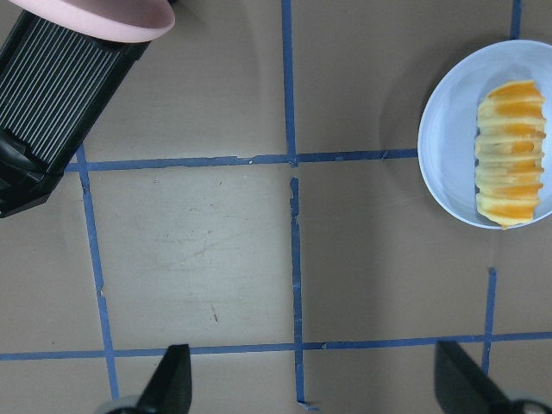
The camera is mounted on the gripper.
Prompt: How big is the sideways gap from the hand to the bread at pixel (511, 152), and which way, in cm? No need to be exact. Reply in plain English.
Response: The off-center distance of the bread at pixel (511, 152) from the gripper centerline is 22 cm right.

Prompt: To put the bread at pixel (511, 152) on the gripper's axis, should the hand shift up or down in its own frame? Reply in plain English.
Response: For pointing at the bread at pixel (511, 152), the required vertical shift in the tool frame is up.

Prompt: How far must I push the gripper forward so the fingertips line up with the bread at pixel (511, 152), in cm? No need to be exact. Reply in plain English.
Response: The forward distance from the fingertips along the approach axis to the bread at pixel (511, 152) is 26 cm.

